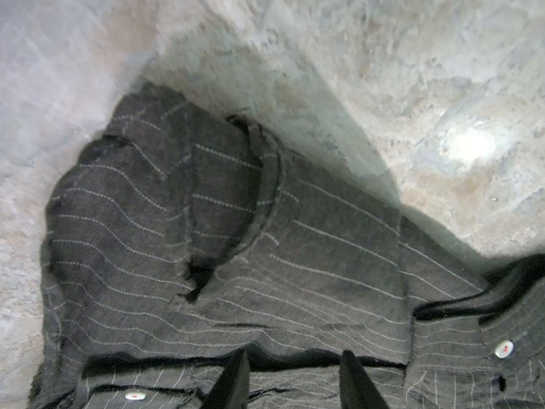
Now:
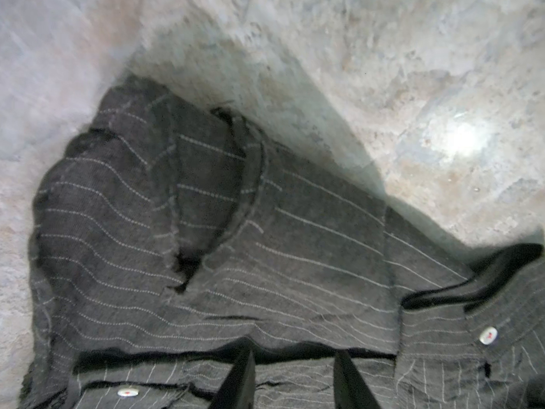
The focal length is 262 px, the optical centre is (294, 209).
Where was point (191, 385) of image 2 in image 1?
[198, 390]
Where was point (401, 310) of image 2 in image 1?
[413, 321]
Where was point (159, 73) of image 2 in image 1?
[174, 79]
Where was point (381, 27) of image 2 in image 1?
[402, 33]
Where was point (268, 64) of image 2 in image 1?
[284, 71]
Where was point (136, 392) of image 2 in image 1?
[143, 395]
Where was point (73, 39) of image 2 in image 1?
[89, 45]
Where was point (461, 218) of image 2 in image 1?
[477, 228]
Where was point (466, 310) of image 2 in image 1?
[481, 322]
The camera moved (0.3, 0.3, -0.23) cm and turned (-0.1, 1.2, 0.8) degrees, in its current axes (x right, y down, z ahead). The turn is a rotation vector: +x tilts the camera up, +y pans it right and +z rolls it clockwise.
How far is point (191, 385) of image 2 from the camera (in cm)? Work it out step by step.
Match in image 1: (198, 390)
Lens distortion: small, but non-square pixels can throw off triangulation
Depth ≈ 18.1 cm
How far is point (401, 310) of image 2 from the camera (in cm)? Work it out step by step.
Match in image 1: (413, 321)
Lens distortion: small, but non-square pixels can throw off triangulation
Depth ≈ 15.7 cm
